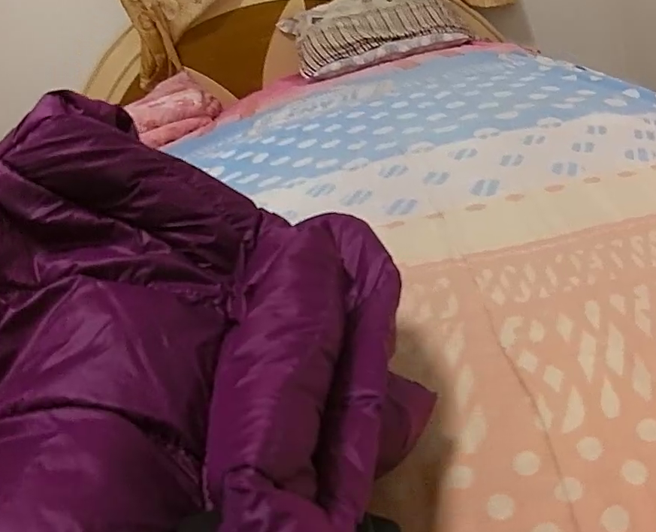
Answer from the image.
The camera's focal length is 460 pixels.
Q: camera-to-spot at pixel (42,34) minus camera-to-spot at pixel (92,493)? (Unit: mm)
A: roughly 1496mm
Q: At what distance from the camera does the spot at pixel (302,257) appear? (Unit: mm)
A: roughly 126mm
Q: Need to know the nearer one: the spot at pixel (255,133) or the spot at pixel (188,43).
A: the spot at pixel (255,133)
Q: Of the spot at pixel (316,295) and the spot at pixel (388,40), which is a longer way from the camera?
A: the spot at pixel (388,40)
